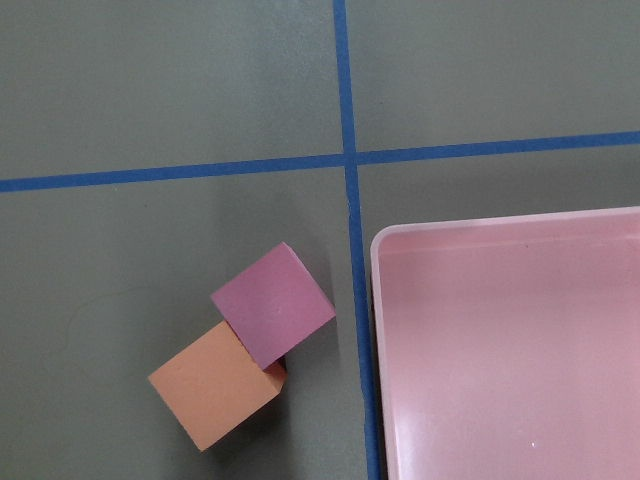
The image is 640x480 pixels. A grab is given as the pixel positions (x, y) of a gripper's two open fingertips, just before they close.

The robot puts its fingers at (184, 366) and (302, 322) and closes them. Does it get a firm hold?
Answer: No

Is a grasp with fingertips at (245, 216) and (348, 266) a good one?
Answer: No

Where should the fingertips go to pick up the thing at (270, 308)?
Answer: [[211, 286], [291, 391]]

